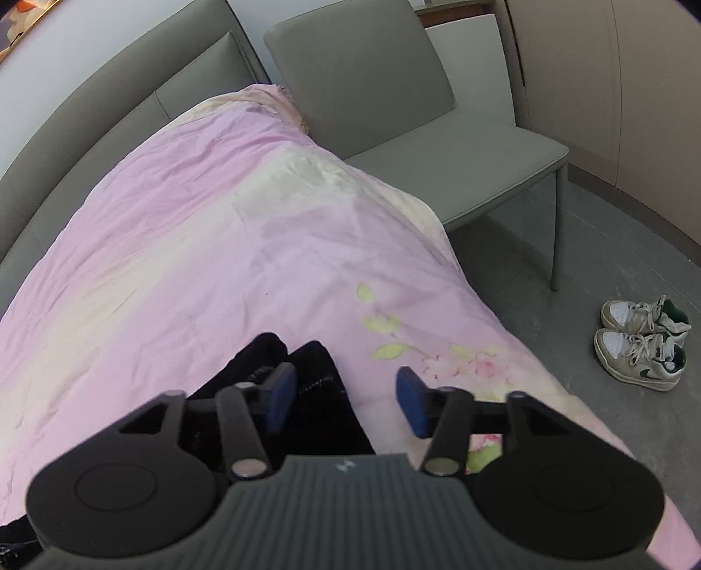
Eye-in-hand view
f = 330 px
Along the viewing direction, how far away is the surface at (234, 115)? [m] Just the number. 0.571
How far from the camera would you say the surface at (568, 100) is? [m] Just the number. 0.691
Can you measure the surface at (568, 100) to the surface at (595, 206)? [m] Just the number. 0.425
